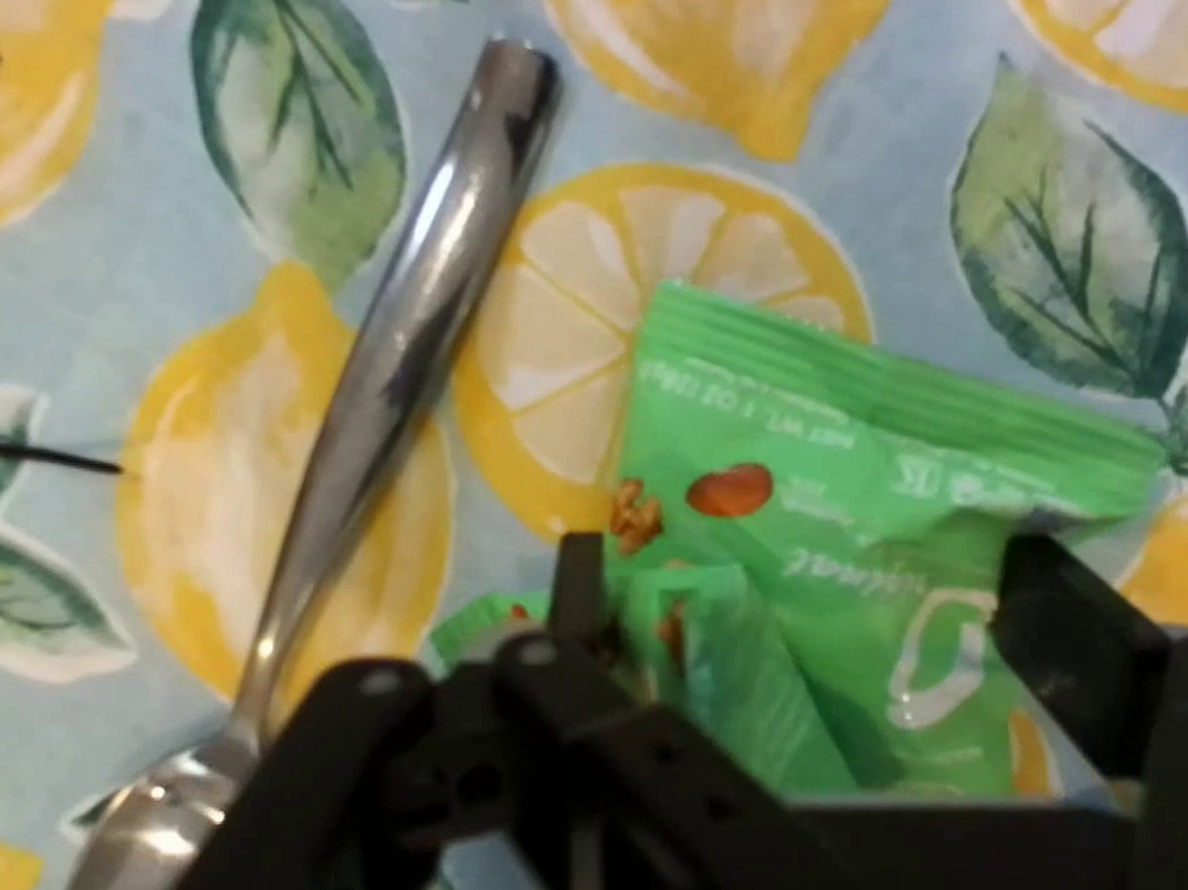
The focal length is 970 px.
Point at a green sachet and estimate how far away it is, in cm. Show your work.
Location: (836, 468)
Edge pixels: (810, 690), (912, 361)
Size in the image = sqrt((912 - 810)^2 + (690 - 361)^2) = 344 px
Physical size ≈ 5.9 cm
Depth = focal length * physical size / size in the image = 970 * 5.9 / 344 = 16.6 cm
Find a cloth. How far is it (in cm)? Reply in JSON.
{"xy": [1117, 208], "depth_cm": 16.7}
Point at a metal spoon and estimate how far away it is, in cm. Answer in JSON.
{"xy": [163, 813], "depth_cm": 17.7}
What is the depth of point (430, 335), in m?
0.172
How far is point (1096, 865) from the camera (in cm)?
8.6
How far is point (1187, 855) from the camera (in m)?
0.077
